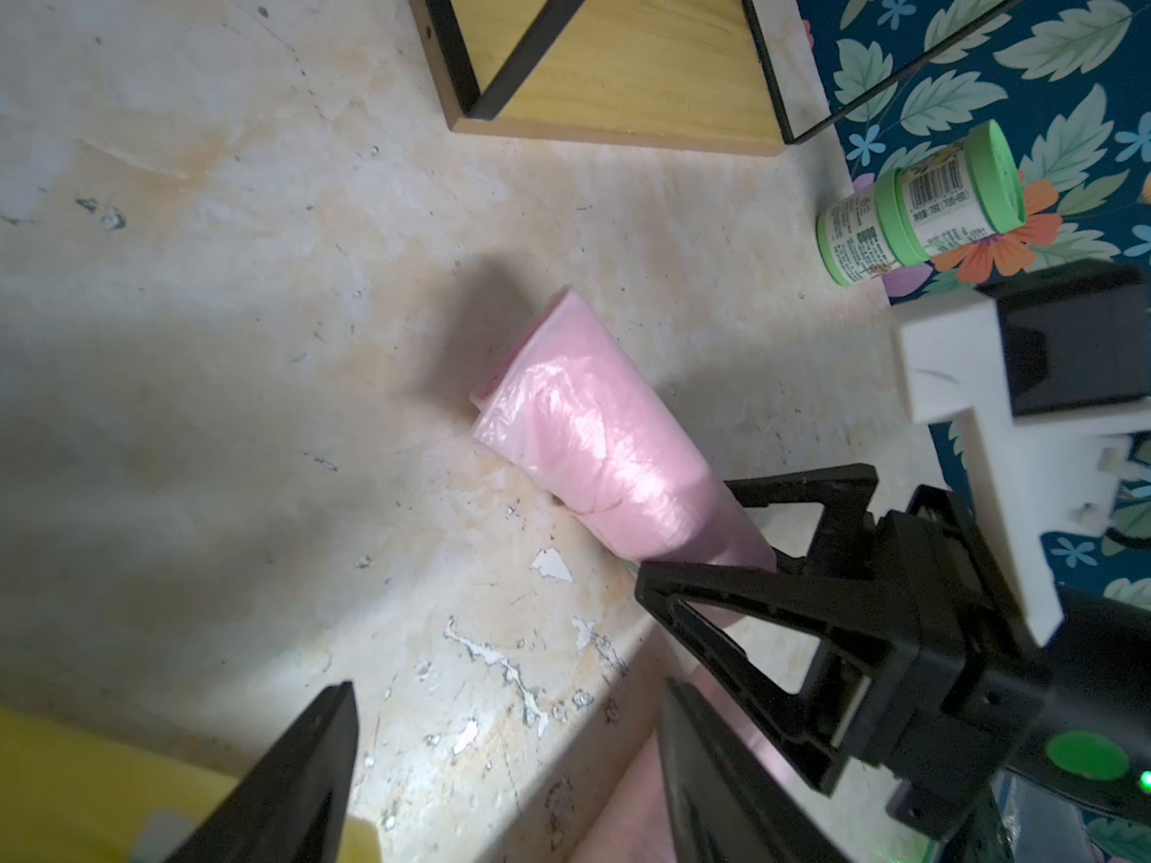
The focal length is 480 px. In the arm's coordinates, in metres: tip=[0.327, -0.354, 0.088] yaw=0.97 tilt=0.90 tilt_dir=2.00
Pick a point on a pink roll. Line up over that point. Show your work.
Pink roll: pixel (575, 421)
Where the gripper would land: (392, 659)
Gap right in the image ~ 0.036 m
Gap up in the image ~ 0.067 m
Image right, in the arm's axes = (cos(yaw), sin(yaw)) = (cos(0.97), sin(0.97)) = (0.565, 0.825)
Image up, in the arm's axes = (-sin(yaw), cos(yaw)) = (-0.825, 0.565)
Move = gap right * image right + gap up * image up = 0.036 * (0.565, 0.825) + 0.067 * (-0.825, 0.565) = (-0.035, 0.068) m
New position = tip + move = (0.327, -0.354) + (-0.035, 0.068) = (0.292, -0.286) m
Length of the move = sqrt((-0.035)**2 + 0.068**2) = 0.076 m
Lined up before moving (within 0.02 m)? 0.076 >= 0.02, so no
